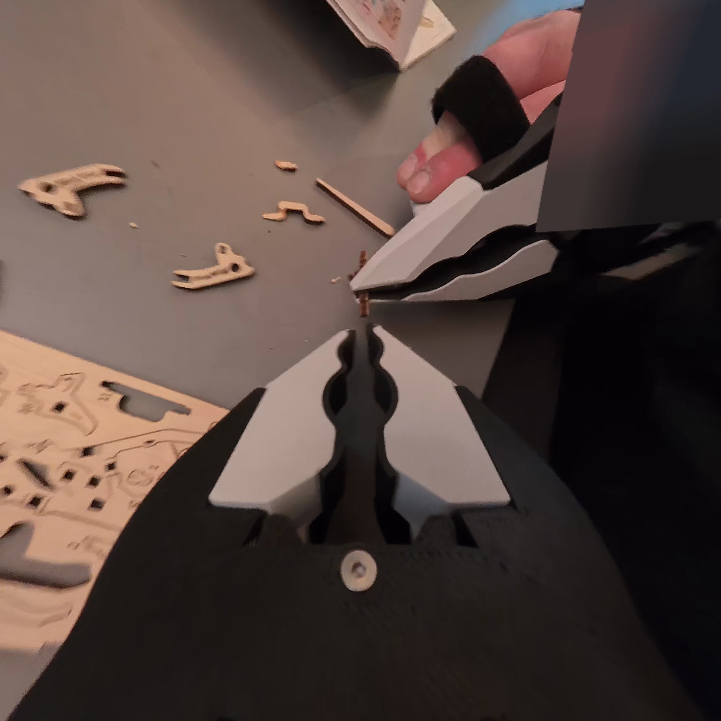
(1) What's the as-the-crow-flies distance from the punched wooden sheet located at (58, 448) to the pin located at (364, 306) (cm)?
Solution: 13.1 cm
(2) How far into the scene is the pin located at (364, 306), counting from the camera (cm)?
Solution: 14.4 cm
(3) how far away is the punched wooden sheet located at (58, 448) from the camera in this shot
(in cm)
Solution: 11.1 cm
(4) The thin stick located at (358, 210) from the booklet located at (394, 31), distance (cm)?
Solution: 13.4 cm
(5) Camera distance of pixel (30, 261) (cm)?
Solution: 12.0 cm
(6) How far does the booklet located at (394, 31) lie from the point of view of this shot (cm)?
Solution: 20.4 cm
